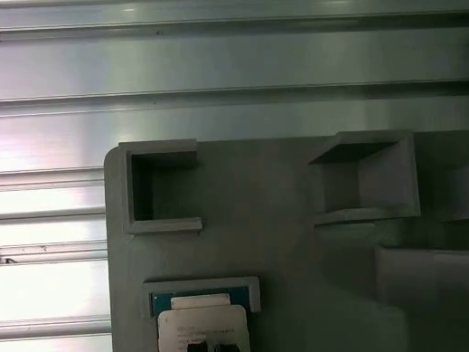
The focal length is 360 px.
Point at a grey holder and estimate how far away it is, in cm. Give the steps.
Location: (363, 169)
Opposite edges: (313, 180), (415, 171)
Apparent size = sqrt((415 - 313)^2 + (180 - 171)^2) = 102 px
Actual size ≈ 4.9 cm
Distance from the camera = focal length * actual size / apparent size = 360 * 4.9 / 102 = 17.3 cm
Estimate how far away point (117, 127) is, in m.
0.195
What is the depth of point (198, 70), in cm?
19.7
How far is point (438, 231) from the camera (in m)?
0.191
